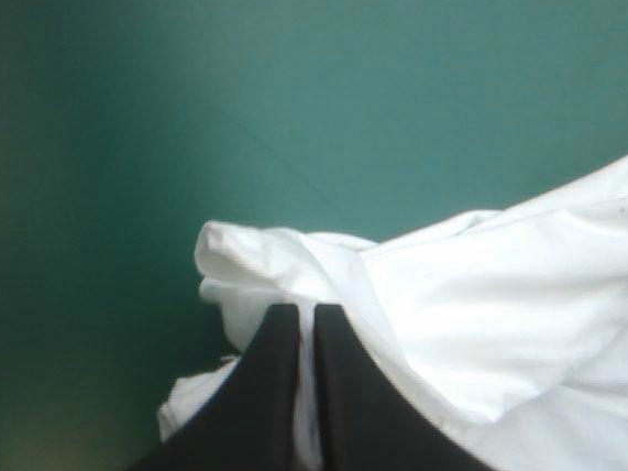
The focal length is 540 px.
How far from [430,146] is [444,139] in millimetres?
11

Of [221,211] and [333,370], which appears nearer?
[333,370]

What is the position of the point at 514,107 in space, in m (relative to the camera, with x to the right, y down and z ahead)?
(0.133, -0.086, 0.362)

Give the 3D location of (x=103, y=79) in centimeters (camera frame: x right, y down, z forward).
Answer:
(-13.3, -9.9, 33.9)

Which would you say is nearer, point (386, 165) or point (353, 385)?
point (353, 385)

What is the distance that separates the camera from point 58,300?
0.314m

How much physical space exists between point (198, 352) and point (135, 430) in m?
0.052

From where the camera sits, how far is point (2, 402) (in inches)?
11.90

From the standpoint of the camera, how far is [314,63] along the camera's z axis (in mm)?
354

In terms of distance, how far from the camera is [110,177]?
32.9 centimetres

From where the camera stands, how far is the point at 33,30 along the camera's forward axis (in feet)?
1.114

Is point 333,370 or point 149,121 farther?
point 149,121

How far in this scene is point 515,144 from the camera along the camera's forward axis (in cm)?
35.8

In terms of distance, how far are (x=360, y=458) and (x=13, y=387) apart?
0.298 meters

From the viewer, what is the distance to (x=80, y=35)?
0.342m

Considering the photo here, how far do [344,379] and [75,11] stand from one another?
34.6 centimetres

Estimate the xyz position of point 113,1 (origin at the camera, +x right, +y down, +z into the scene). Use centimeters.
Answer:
(-13.1, -15.3, 34.8)

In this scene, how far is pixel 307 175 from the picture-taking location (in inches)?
13.41

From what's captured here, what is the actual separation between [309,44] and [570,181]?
192 mm

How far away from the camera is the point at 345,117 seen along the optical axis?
0.350 meters

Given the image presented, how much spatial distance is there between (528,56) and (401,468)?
0.367 m
